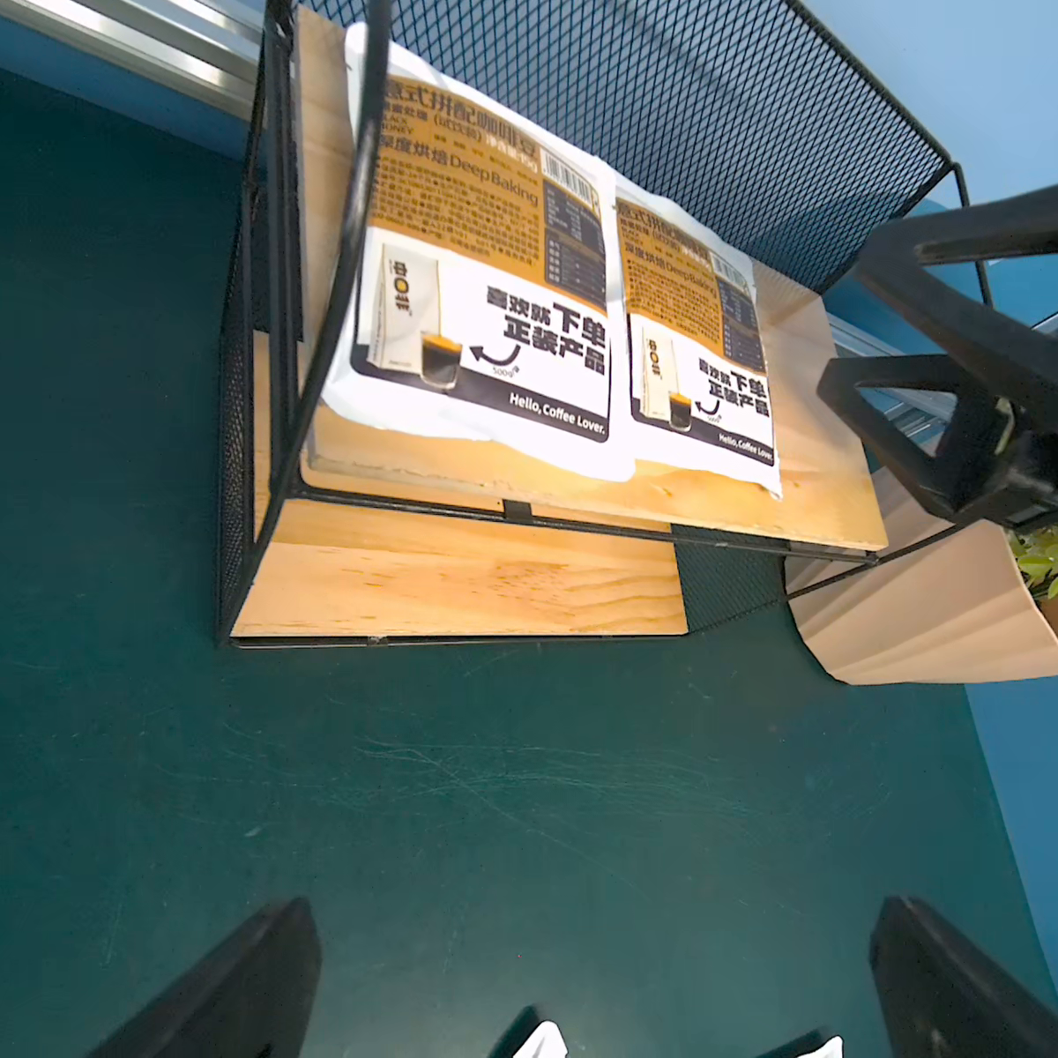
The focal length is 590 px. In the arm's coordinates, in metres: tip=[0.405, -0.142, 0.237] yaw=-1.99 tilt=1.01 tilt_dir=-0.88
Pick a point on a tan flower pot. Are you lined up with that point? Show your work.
Tan flower pot: pixel (938, 619)
Spot straight below the gripper: (312, 836)
Gap right in the image ≈ 0.355 m
Gap up in the image ≈ 0.121 m
Image right, in the arm's axes = (cos(yaw), sin(yaw)) = (cos(-1.99), sin(-1.99)) = (-0.407, -0.913)
Image up, in the arm's axes = (-sin(yaw), cos(yaw)) = (0.913, -0.407)
Move = gap right · image right + gap up · image up = 0.355 · (-0.407, -0.913) + 0.121 · (0.913, -0.407) = (-0.034, -0.373) m
Target = tip + move = (0.405, -0.142) + (-0.034, -0.373) = (0.371, -0.515) m
Distance to move = √((-0.034)² + (-0.373)²) = 0.375 m
Lined up (within 0.02 m)? 0.375 ≥ 0.02, so no
